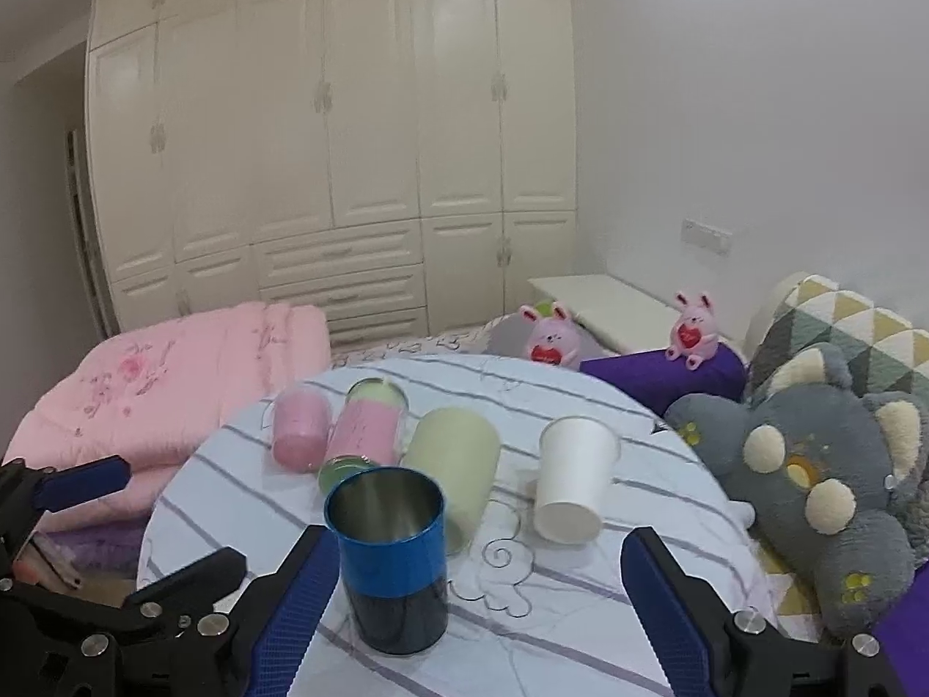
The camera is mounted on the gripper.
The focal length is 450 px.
Input: Which way, left or right in the camera's view, would the grey plush toy move if kicked on the side turned away from the white paper cup seen at x=578, y=447?
(A) right (B) left
Output: B
Input: Measuring how far the grey plush toy is from the blue-banded black ribbed cup seen at x=386, y=514, with the tape's end hooked on the blue-banded black ribbed cup seen at x=386, y=514, which way does the tape run across the photo: left or right?
(A) left (B) right
Output: B
Input: Which side of the white paper cup seen at x=578, y=447 is the inner side, facing the blue-banded black ribbed cup seen at x=386, y=514, in the image, left or right?
(A) left (B) right
Output: A
